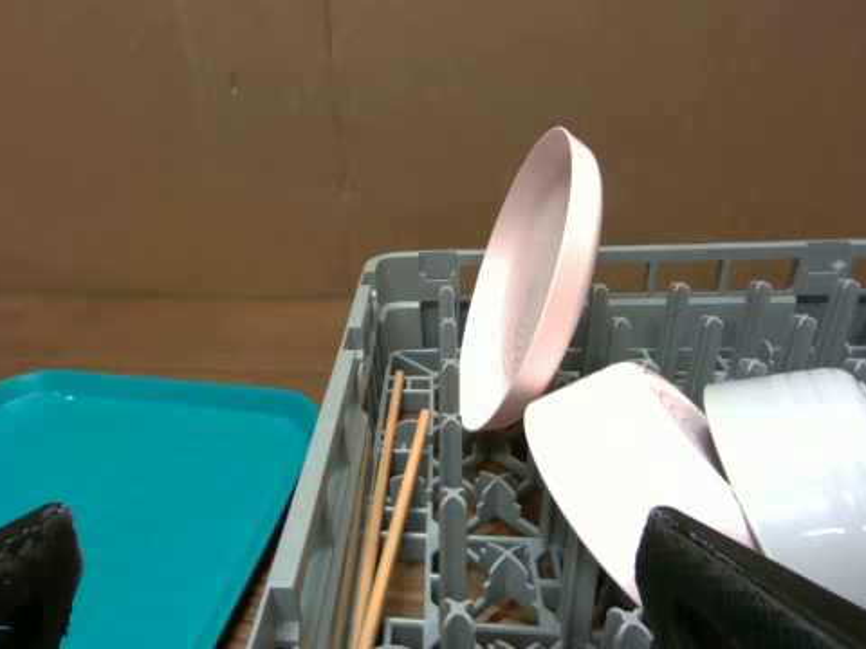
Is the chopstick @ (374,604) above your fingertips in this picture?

no

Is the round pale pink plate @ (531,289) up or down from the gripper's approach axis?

down

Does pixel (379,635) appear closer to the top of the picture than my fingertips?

no

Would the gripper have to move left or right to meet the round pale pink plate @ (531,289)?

right

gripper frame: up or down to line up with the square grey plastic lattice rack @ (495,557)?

down

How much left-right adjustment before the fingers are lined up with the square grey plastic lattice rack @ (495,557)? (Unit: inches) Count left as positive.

-2.6

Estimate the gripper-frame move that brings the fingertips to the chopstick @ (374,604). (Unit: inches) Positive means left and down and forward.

(-0.3, 6.4, 4.8)

